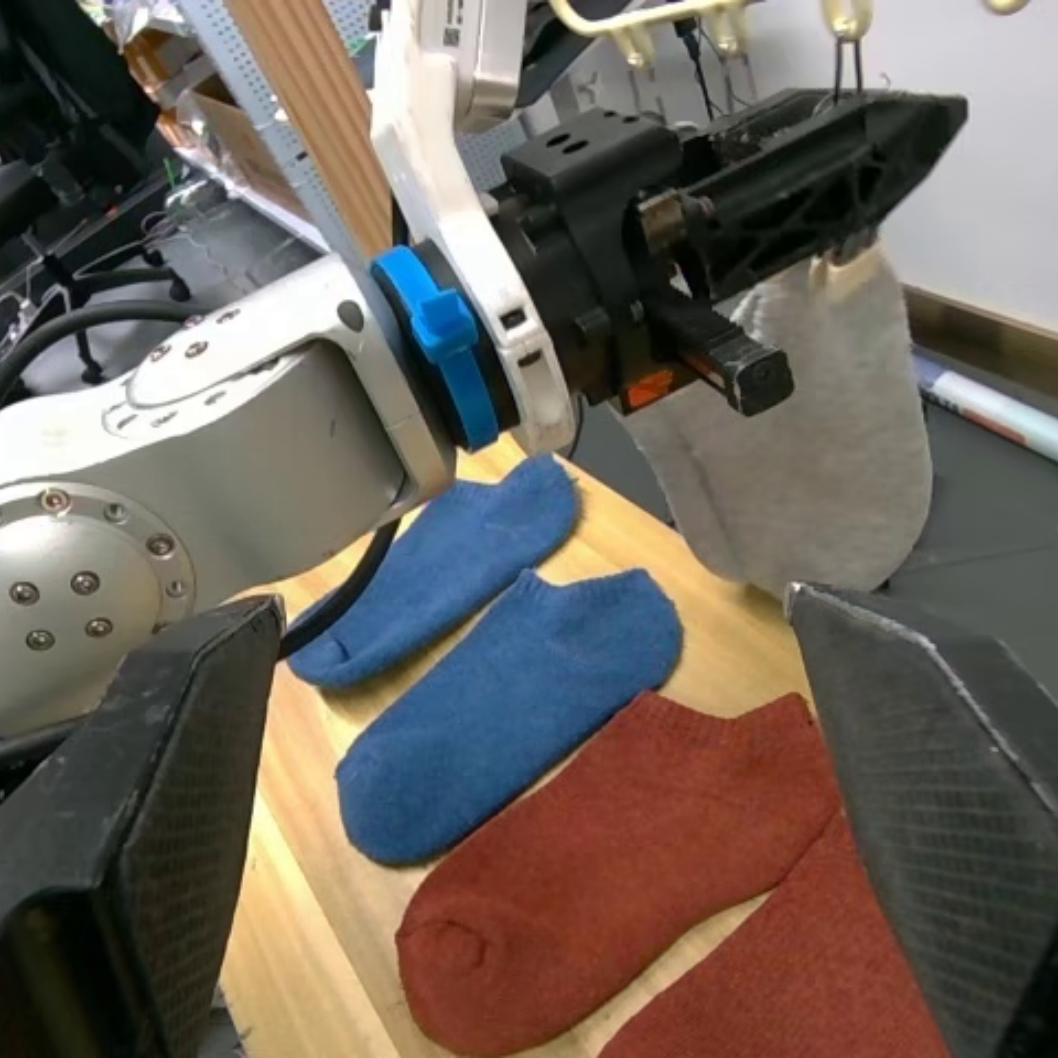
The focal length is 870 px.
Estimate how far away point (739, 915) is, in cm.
31.6
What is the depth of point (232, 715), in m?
0.085
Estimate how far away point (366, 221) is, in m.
0.523
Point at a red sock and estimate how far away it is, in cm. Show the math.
Position in the image: (679, 814)
Edges: (553, 779), (667, 944)
Size in pixels = √((667 - 553)² + (944 - 779)²) = 201 px
True size ≈ 8.3 cm
Depth = focal length · true size / size in pixels = 870 · 8.3 / 201 = 35.9 cm
